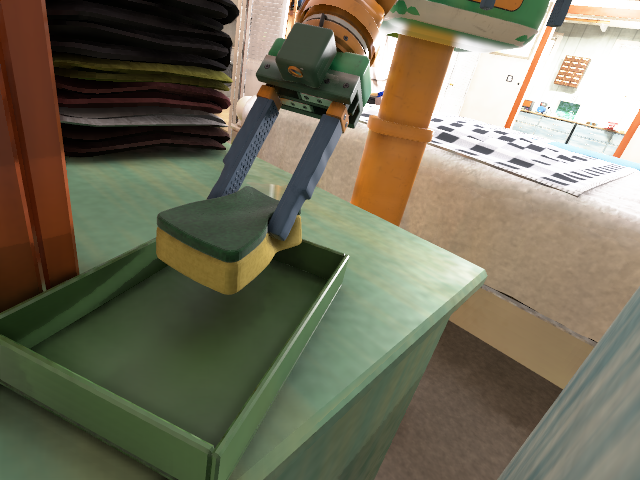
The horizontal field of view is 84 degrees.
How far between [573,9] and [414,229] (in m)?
5.203

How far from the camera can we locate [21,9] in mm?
153

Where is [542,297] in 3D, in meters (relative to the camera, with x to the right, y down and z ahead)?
(0.609, 0.157, 0.964)

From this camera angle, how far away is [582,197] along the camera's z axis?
2.994 feet

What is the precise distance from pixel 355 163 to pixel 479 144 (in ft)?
1.444

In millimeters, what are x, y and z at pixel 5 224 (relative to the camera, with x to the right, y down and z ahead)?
(-161, -8, 181)

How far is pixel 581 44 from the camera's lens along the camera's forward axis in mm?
6646

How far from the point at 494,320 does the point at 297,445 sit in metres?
1.139

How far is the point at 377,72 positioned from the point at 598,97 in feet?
18.936

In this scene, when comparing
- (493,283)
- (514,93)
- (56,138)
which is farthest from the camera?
(514,93)

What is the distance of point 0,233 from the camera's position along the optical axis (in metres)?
0.181

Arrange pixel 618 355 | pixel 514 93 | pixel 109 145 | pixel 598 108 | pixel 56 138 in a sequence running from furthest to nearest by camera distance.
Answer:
pixel 598 108
pixel 514 93
pixel 109 145
pixel 618 355
pixel 56 138

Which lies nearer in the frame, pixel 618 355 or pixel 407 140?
pixel 618 355

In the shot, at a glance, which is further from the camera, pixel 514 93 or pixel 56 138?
pixel 514 93

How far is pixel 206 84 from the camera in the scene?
1.833 feet

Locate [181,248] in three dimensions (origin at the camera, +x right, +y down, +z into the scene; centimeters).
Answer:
(-8.5, 0.5, 21.5)

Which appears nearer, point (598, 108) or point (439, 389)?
point (439, 389)

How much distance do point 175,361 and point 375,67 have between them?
369.1 centimetres

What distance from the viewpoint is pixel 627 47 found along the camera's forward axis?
6306mm

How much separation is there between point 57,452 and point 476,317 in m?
1.233

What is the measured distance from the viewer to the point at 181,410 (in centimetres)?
18.7

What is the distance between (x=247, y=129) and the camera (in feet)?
0.895

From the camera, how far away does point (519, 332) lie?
111.3 cm
